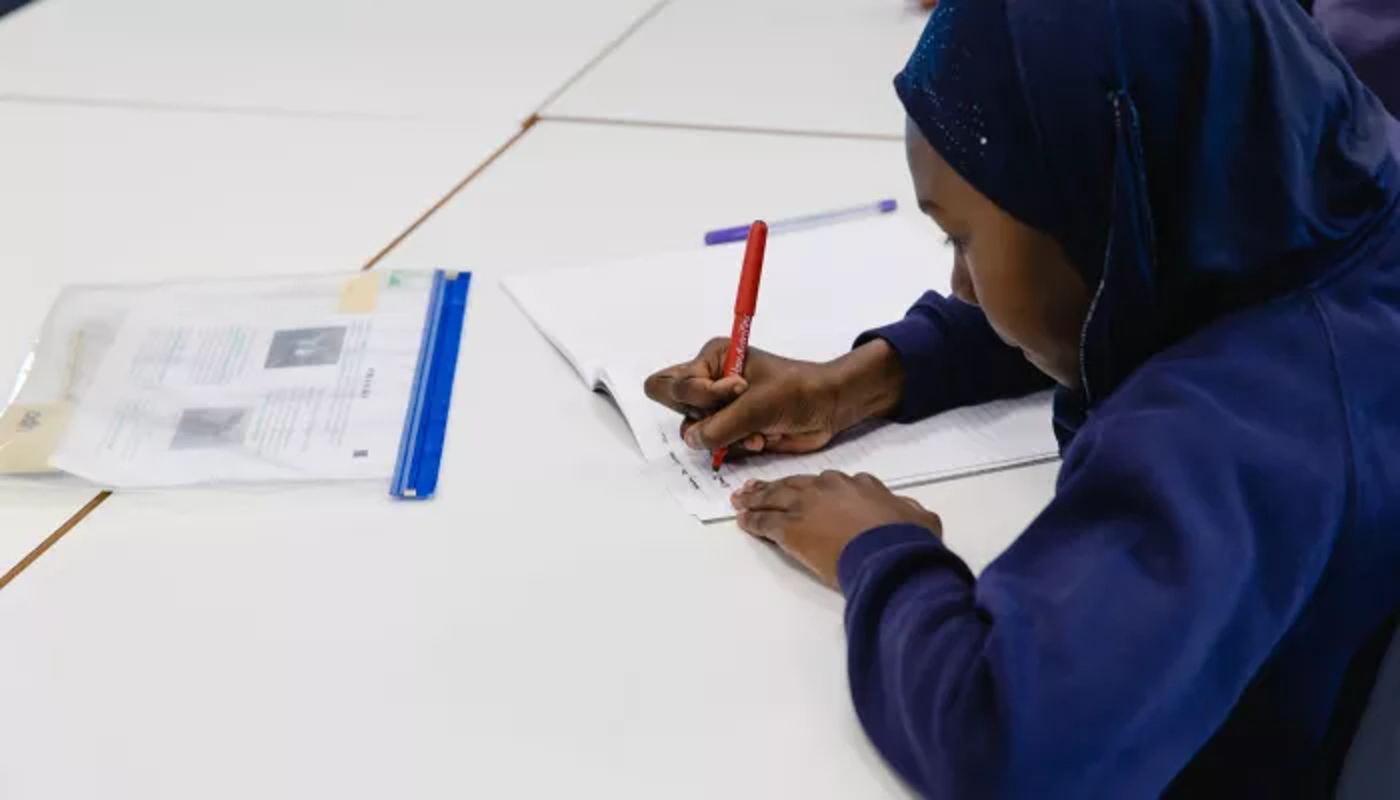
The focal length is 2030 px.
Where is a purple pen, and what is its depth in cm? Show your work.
Location: (803, 223)
Opposite edges: (705, 241), (899, 205)
Size in the image = √((899 − 705)² + (241 − 205)²) = 197 px
Actual size ≈ 12.7 cm
Distance = focal length × actual size / size in the image = 2030 × 12.7 / 197 = 130.9 cm
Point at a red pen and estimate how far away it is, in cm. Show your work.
Location: (745, 311)
Opposite edges: (717, 471), (761, 221)
Size in the image = √((761 − 717)² + (471 − 221)²) = 254 px
Actual size ≈ 13.8 cm
Distance = focal length × actual size / size in the image = 2030 × 13.8 / 254 = 110.3 cm
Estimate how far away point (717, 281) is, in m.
1.253
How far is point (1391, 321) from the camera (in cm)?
86.2
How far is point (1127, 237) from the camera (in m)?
0.864
